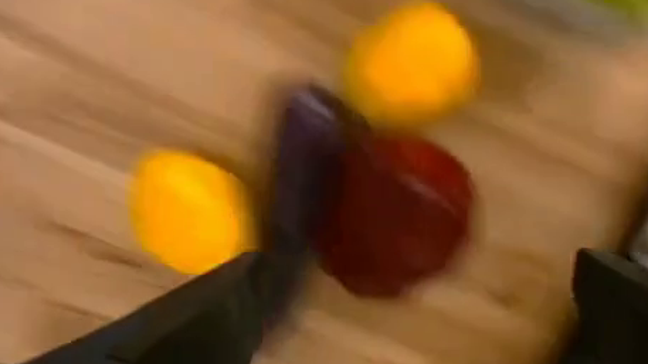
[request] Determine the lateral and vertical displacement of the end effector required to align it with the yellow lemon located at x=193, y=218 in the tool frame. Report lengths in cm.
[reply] left: 10.6 centimetres, down: 3.7 centimetres
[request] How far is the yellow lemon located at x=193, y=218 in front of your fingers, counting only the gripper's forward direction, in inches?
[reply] 4.4 inches
